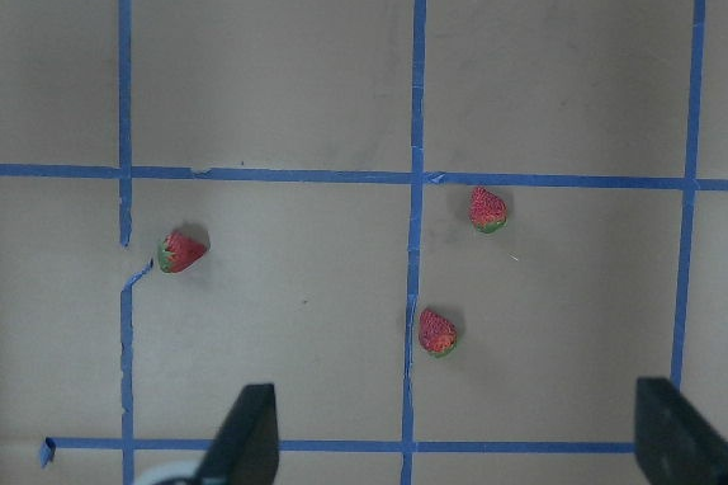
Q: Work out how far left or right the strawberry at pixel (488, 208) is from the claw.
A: Just about 0.051 metres to the right.
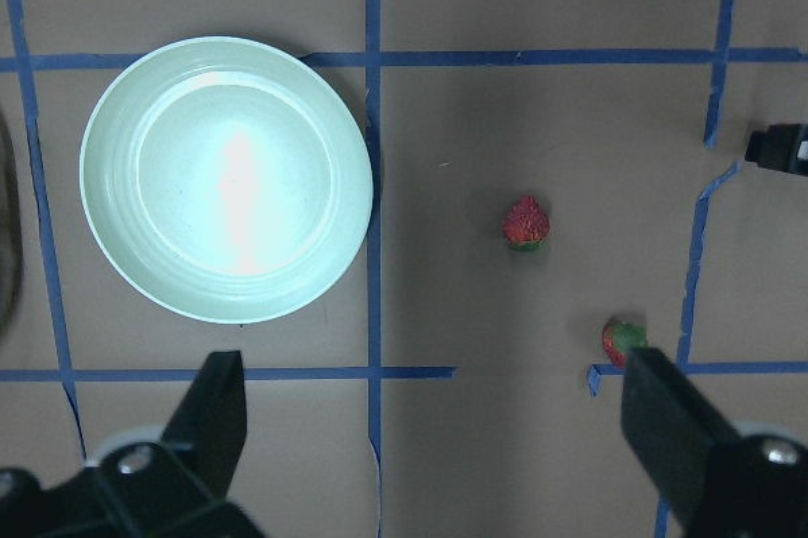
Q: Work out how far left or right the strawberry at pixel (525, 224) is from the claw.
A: Just about 0.077 metres to the right.
